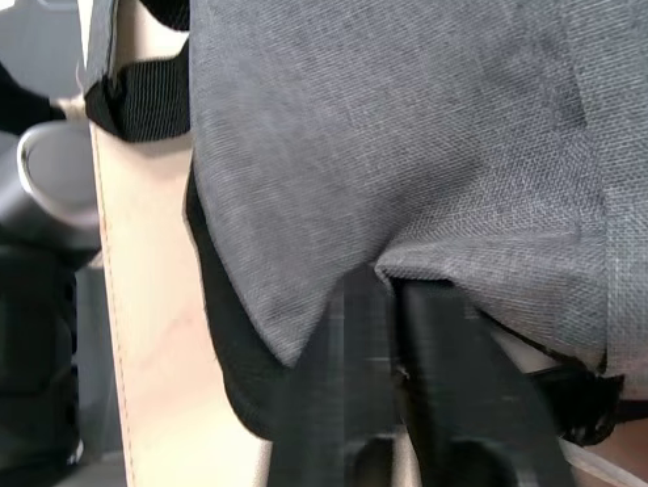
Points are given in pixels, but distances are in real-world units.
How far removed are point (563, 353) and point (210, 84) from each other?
0.271 feet

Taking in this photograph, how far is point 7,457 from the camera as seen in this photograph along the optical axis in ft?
0.90

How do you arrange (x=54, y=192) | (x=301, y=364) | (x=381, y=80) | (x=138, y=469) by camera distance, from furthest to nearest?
(x=54, y=192) > (x=138, y=469) > (x=381, y=80) > (x=301, y=364)

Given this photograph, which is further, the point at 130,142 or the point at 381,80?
the point at 130,142

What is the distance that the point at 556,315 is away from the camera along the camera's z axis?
0.07 metres

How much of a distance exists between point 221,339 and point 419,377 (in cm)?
5.8

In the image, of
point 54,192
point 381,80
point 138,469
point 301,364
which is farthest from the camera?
point 54,192

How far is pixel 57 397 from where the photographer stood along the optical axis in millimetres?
298

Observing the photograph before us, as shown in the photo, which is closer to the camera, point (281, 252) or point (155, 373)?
point (281, 252)

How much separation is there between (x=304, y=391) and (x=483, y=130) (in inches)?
2.04

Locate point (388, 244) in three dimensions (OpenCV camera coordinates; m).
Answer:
(0.012, 0.000, 0.094)

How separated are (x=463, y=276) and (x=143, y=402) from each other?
0.14 meters

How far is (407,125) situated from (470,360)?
0.137 feet

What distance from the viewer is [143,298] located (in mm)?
187

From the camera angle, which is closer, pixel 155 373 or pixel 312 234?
pixel 312 234

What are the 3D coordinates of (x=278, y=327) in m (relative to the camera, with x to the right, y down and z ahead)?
(-0.009, 0.017, 0.101)

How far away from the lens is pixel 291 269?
102mm

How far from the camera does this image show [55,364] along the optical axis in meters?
0.30

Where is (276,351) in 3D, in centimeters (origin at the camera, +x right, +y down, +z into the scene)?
(-0.9, 2.1, 10.1)

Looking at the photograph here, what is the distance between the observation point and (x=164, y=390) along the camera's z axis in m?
0.18

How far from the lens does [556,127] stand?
80mm

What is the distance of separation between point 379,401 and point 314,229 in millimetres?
45

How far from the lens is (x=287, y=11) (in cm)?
9.6
